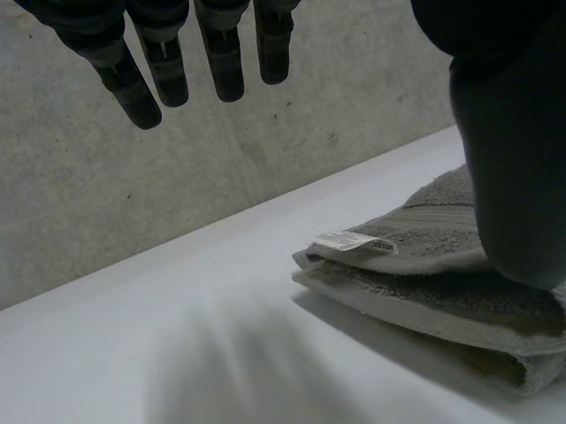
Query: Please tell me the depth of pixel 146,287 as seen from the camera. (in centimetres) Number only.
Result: 45.5
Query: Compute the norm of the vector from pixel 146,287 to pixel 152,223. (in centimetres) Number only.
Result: 19.2
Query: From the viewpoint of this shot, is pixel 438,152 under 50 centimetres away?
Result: Nope
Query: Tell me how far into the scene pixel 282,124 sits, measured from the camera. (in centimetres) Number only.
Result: 69.4
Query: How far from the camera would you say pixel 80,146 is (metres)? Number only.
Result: 0.562
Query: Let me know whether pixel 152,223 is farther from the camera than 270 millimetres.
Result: Yep
